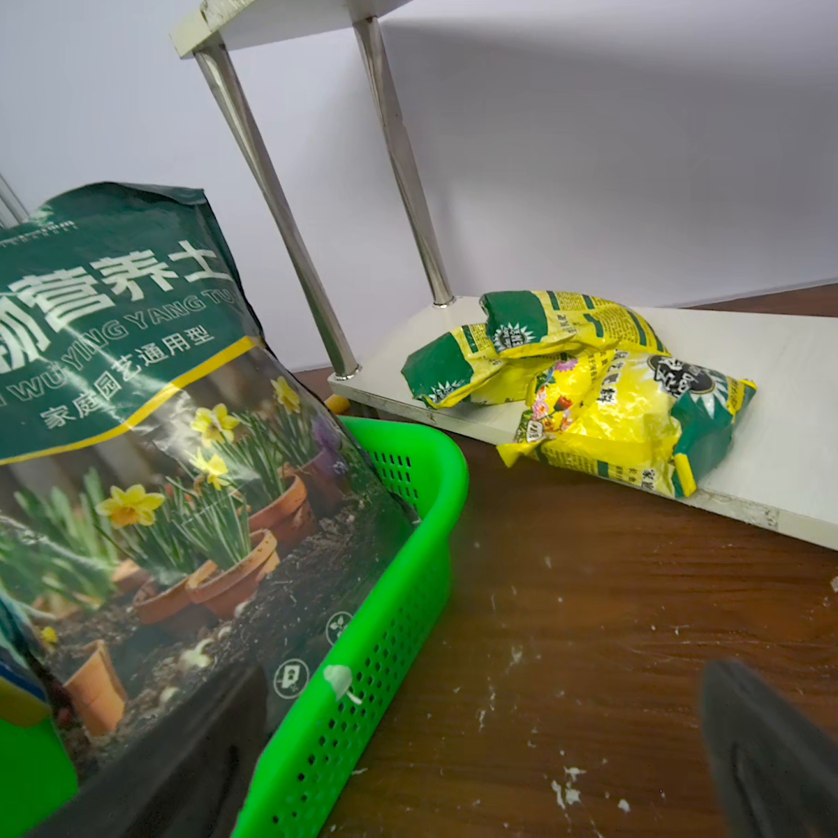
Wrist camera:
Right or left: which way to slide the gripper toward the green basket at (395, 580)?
Left.

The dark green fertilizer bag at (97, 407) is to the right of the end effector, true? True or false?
False.

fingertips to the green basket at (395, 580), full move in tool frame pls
1.2 in to the left; 3.3 in down; 4.5 in forward.

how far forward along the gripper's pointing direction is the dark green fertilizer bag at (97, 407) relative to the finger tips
About 6.0 in.

